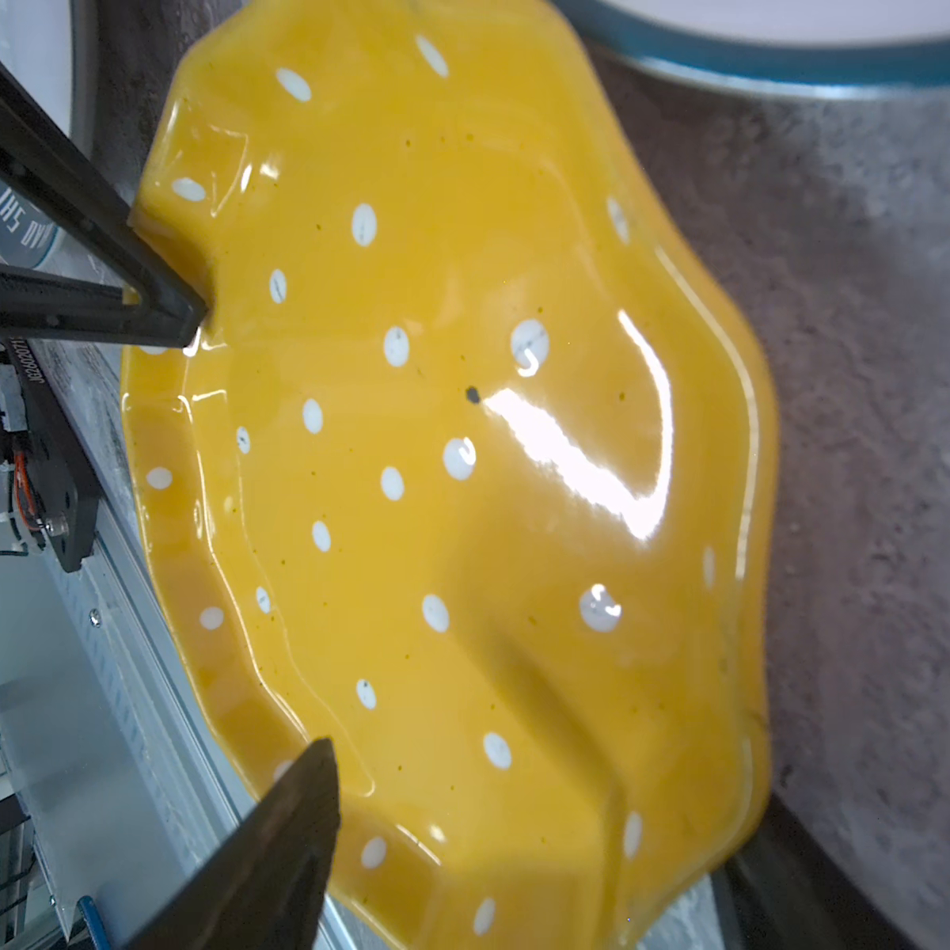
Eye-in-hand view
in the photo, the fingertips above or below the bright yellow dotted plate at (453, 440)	below
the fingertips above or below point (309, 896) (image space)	above
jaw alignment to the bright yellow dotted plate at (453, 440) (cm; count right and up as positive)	(-1.1, 4.0)
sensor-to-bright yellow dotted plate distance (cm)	11.5
